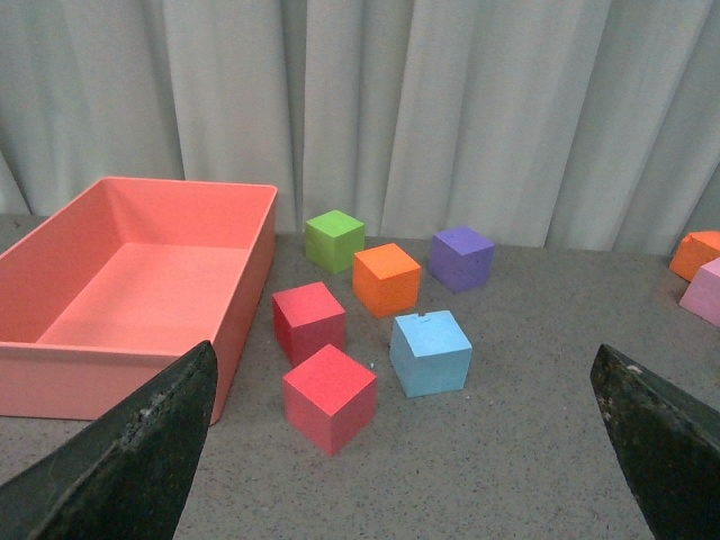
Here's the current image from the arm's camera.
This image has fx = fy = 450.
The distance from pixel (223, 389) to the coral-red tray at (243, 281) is 10.7 cm.
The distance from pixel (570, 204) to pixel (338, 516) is 57.9 cm.
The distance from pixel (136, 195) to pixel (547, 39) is 57.4 cm.
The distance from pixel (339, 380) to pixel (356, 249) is 28.0 cm.
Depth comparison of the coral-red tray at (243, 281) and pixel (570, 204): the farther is pixel (570, 204).
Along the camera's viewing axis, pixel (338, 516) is 34.3 cm out.
